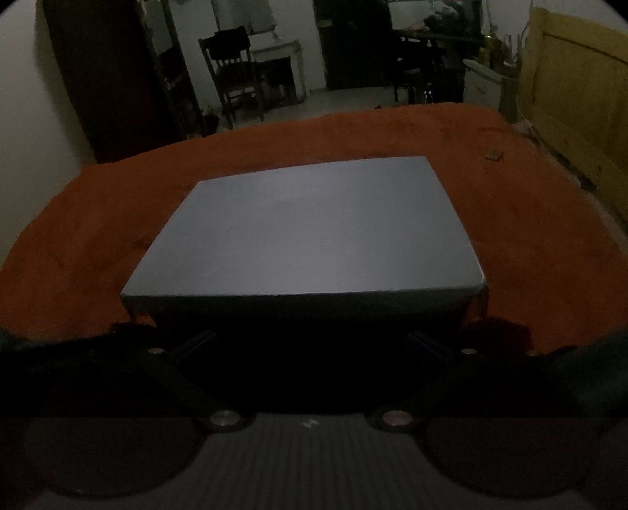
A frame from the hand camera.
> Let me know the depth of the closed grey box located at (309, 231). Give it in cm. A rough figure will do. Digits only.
34
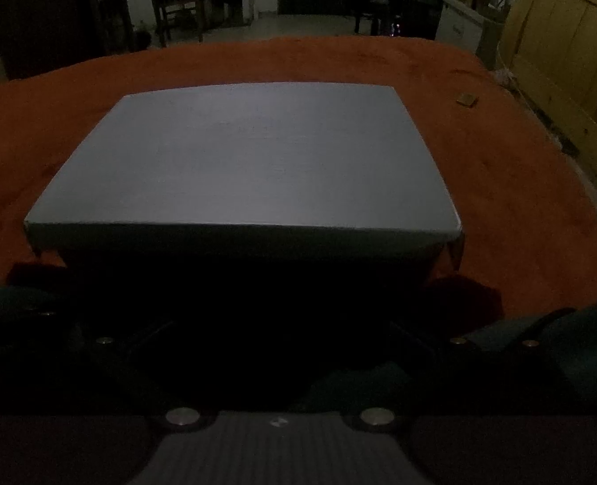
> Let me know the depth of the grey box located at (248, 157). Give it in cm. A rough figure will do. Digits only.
31
